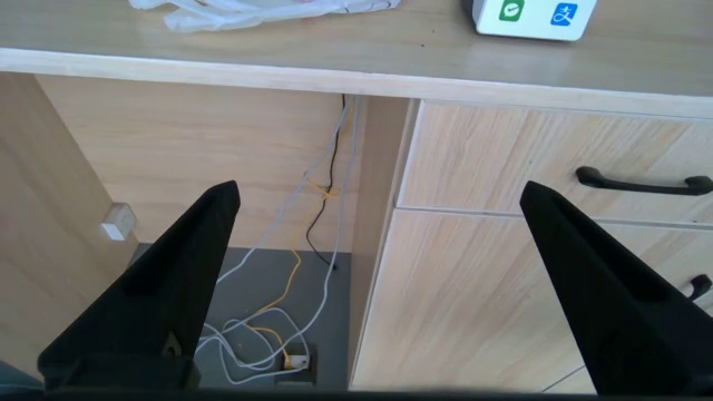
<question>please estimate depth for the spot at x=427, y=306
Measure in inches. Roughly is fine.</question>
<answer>23 inches</answer>
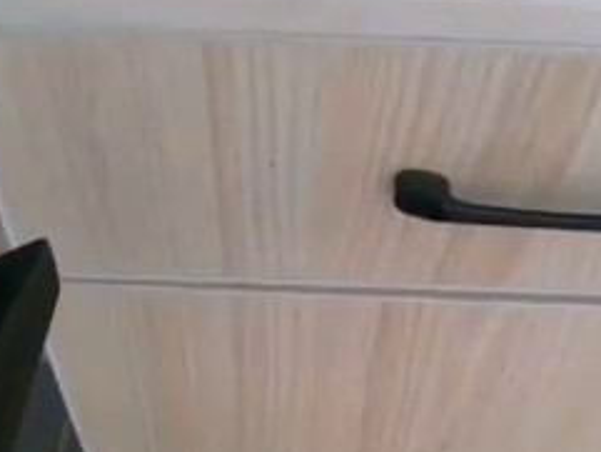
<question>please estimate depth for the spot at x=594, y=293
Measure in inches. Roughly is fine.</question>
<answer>16 inches</answer>
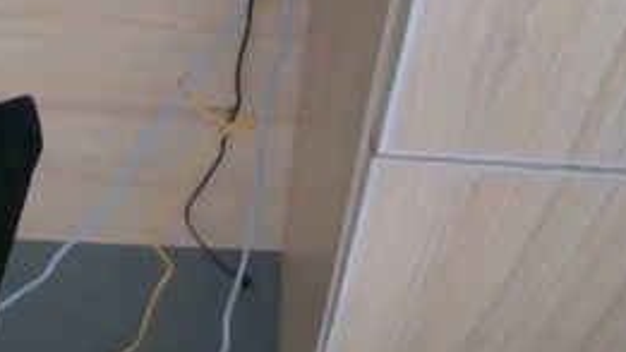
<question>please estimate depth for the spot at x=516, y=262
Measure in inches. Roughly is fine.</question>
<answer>19 inches</answer>
